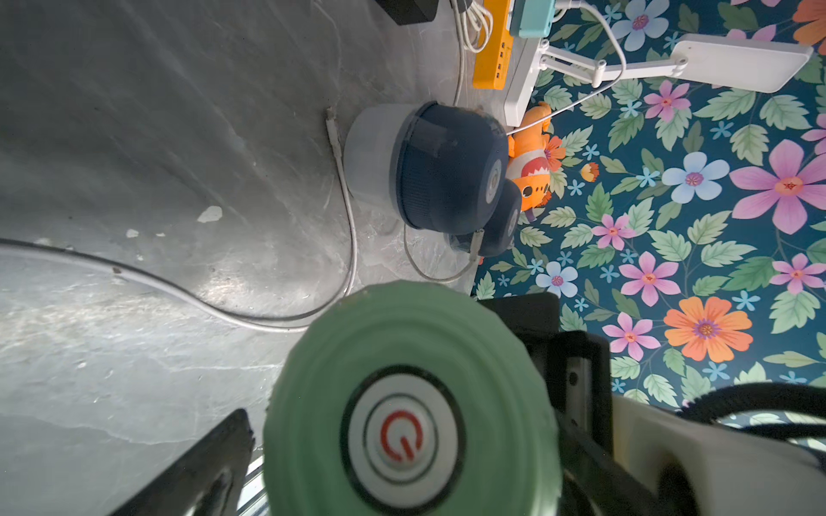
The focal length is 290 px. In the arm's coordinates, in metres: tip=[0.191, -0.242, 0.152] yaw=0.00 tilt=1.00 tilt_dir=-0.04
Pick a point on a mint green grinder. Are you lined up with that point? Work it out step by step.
Mint green grinder: pixel (411, 423)
Spot straight below the gripper: (186, 285)
Offset right in the picture ~ -0.010 m, after correcting for the viewing angle (in raw pixels, the point is right of the landing spot)
Offset up in the picture ~ 0.022 m, after correcting for the viewing angle (in raw pixels, the point is below the landing spot)
Picture right, in the arm's axes = (cos(yaw), sin(yaw)) = (cos(0.00), sin(0.00)) = (1.000, 0.000)
Picture up, in the arm's axes = (-sin(yaw), cos(yaw)) = (0.000, 1.000)
Move = offset right * picture right + offset up * picture up = -0.010 * (1.000, 0.000) + 0.022 * (0.000, 1.000) = (-0.010, 0.022) m
New position = tip + move = (0.191, -0.242) + (-0.010, 0.022) = (0.181, -0.220) m
Distance to move = sqrt((-0.010)**2 + 0.022**2) = 0.024 m
Lined up (within 0.02 m)? 0.024 >= 0.02, so no
